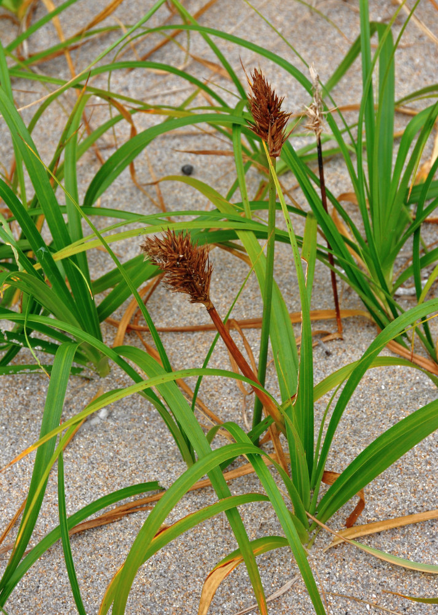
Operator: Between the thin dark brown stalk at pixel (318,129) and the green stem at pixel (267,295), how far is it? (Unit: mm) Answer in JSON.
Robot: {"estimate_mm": 117}
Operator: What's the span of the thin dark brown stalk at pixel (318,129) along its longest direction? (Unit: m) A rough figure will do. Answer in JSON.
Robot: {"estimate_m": 0.16}
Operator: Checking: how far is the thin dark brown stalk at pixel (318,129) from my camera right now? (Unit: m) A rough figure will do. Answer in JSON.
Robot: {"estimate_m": 0.49}
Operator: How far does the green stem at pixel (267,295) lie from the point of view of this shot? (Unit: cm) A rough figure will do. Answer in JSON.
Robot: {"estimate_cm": 44}
